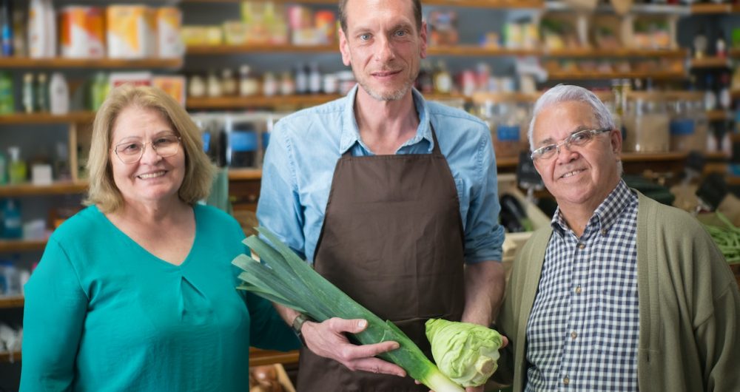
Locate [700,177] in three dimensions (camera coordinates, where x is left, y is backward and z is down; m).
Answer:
(-1.94, -4.43, -0.11)

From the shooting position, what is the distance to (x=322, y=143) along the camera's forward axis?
198 cm

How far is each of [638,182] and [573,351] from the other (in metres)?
1.22

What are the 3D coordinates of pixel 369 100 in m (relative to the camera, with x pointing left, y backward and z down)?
(0.00, -1.94, -0.25)

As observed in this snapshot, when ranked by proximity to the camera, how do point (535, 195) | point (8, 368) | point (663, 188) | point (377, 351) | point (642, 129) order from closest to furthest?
1. point (377, 351)
2. point (8, 368)
3. point (663, 188)
4. point (535, 195)
5. point (642, 129)

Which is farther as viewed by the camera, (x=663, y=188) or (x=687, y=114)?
(x=687, y=114)

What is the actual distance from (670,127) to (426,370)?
4.11m

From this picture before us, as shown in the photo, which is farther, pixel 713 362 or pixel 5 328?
pixel 5 328

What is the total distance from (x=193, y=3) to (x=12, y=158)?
2.09 meters

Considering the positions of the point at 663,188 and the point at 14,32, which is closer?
the point at 663,188

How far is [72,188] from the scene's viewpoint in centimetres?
493

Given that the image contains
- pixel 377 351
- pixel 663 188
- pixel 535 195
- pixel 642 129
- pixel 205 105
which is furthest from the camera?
pixel 205 105

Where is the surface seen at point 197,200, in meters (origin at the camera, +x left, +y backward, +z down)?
(0.45, -1.99, 0.01)

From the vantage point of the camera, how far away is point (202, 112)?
250 inches

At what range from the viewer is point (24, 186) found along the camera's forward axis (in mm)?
4957

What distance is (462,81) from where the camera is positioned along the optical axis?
291 inches

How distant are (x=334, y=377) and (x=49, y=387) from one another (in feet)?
2.21

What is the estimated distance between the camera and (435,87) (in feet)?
23.4

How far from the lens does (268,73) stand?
255 inches

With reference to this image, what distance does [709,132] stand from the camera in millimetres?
8047

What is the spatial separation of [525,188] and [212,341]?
2.61 m

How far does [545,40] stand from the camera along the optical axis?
7.59 metres

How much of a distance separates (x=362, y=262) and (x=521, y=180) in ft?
6.48
